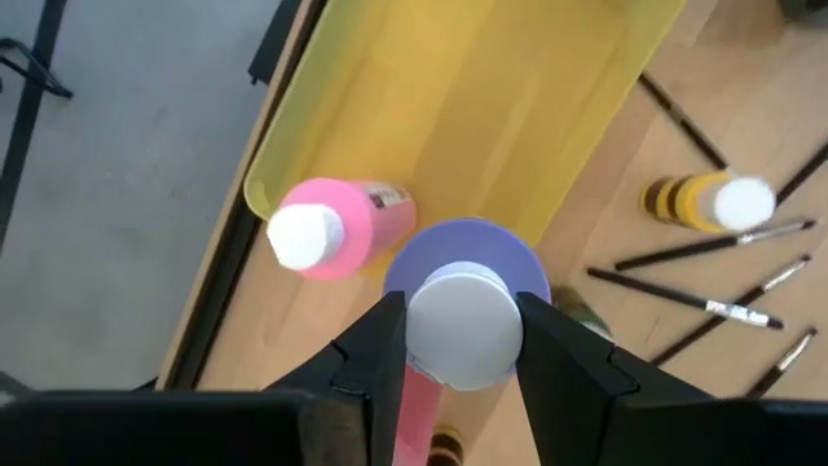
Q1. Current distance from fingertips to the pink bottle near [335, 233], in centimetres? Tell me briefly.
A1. approx 8.9 cm

